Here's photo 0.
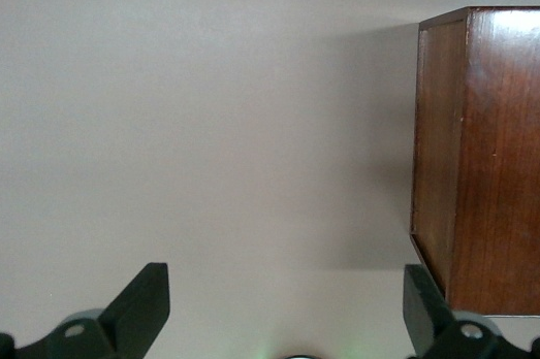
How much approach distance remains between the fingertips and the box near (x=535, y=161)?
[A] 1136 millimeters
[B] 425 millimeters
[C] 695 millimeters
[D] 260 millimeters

[D]

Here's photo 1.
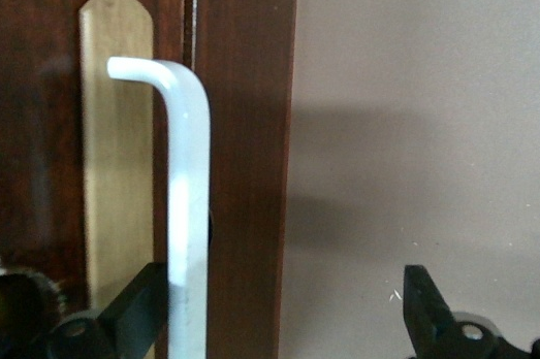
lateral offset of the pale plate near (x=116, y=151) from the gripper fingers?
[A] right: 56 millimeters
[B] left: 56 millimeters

[B]

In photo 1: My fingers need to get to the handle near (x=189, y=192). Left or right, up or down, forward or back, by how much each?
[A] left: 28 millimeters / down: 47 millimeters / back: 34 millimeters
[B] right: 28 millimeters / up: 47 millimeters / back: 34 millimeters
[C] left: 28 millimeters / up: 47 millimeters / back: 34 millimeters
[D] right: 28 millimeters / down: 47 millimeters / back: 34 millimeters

[C]

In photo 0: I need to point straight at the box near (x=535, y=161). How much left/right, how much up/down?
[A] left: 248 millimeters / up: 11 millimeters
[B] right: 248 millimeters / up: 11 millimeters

[B]

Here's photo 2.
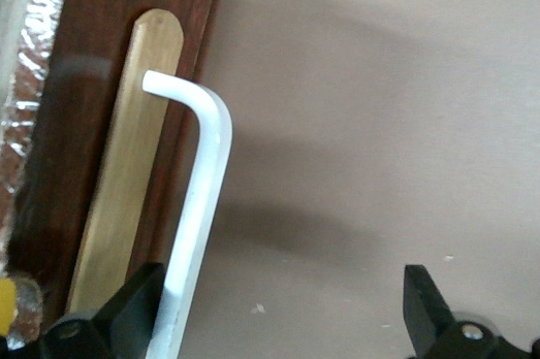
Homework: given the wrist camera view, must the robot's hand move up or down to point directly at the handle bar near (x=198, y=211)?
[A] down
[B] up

[B]

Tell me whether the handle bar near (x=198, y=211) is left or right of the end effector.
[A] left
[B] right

[A]

